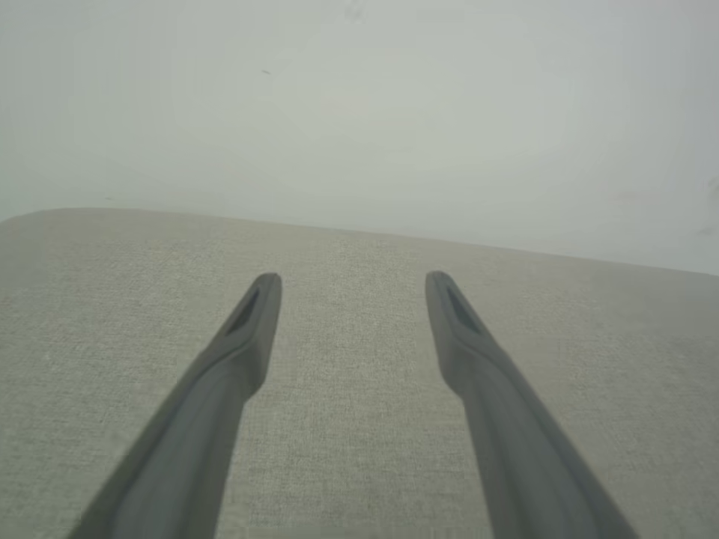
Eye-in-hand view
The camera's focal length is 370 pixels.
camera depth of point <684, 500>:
8.4 inches.
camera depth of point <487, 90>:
21.0 inches.
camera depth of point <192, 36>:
19.2 inches.
